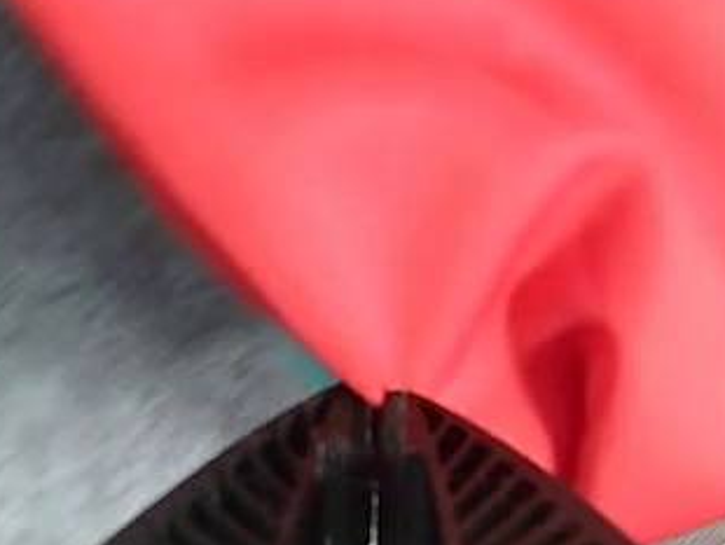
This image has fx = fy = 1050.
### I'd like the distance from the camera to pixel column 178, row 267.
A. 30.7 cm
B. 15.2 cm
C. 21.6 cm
C

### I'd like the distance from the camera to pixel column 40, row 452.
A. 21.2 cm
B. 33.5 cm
A

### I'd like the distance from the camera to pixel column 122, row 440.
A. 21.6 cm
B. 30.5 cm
A

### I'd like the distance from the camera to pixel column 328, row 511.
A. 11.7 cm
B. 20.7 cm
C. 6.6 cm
A

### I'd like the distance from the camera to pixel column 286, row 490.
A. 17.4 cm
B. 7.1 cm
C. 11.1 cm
C

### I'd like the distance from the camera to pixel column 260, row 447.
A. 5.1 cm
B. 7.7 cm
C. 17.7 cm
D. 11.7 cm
D

